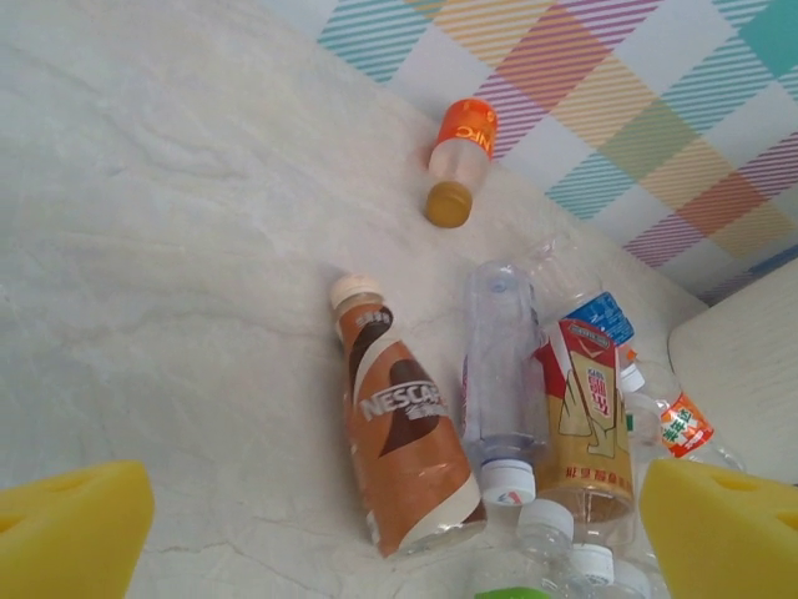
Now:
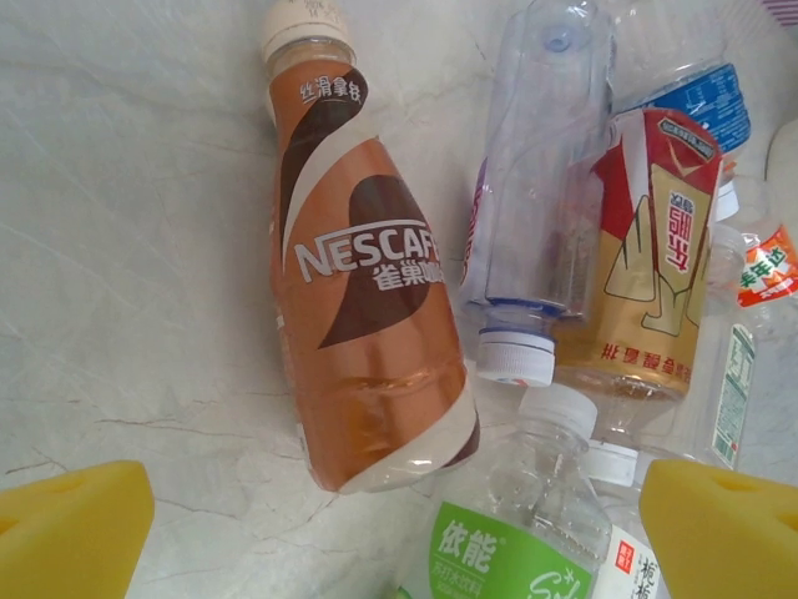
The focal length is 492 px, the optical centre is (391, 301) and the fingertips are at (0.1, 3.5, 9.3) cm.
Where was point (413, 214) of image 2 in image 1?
[425, 378]
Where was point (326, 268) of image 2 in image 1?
[379, 411]
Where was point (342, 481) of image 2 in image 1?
[400, 538]
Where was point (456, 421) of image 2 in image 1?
[466, 496]
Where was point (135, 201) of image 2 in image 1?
[272, 385]
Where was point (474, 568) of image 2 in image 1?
out of view
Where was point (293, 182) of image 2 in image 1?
[356, 368]
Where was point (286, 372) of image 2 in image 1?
[360, 482]
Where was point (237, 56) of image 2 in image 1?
[319, 306]
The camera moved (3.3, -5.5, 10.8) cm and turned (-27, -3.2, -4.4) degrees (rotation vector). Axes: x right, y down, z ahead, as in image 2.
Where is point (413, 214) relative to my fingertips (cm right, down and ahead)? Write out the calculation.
In image 1: (425, 378)
Lens distortion: small
With the camera's turn undone = (425, 378) rotated by (27, 3.2, 4.4) degrees = (458, 144)
Shift in y = 144 - 214 = -70 px
Pixels from centre = 144 - 301 = -157 px
Depth = (focal length · move down - pixels from centre · move ahead) / shift = (492 · (-5.5) - (-157) · 10.8) / (-70) = (-2706 - (-1695.6)) / (-70) = -1010.4 / (-70) = 14.4 cm
Right of the camera = (x - centre x) · depth / focal length = (413 - 391) · 14.4 / 492 = 0.6 cm
Down from the camera = (y - centre y) · depth / focal length = (214 - 301) · 14.4 / 492 = -2.5 cm
Offset = (right, down, depth) - fingertips = (0.6, -2.5, 14.4) - (0.1, 3.5, 9.3) = (0.5, -6.0, 5.1) cm
Would the fingertips close on that exact spot? no
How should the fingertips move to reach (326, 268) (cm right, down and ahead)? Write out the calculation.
In image 1: (379, 411)
Lens distortion: small
With the camera's turn undone = (379, 411) rotated by (27, 3.2, 4.4) degrees = (408, 175)
Shift in y = 175 - 268 = -93 px
Pixels from centre = 175 - 301 = -126 px
Depth = (focal length · move down - pixels from centre · move ahead) / shift = (492 · (-5.5) - (-126) · 10.8) / (-93) = (-2706 - (-1360.8)) / (-93) = -1345.2 / (-93) = 14.5 cm
Right of the camera = (x - centre x) · depth / focal length = (326 - 391) · 14.5 / 492 = -1.9 cm
Down from the camera = (y - centre y) · depth / focal length = (268 - 301) · 14.5 / 492 = -1.0 cm
Offset = (right, down, depth) - fingertips = (-1.9, -1.0, 14.5) - (0.1, 3.5, 9.3) = (-2.0, -4.5, 5.2) cm
Would the fingertips close on that exact spot? no
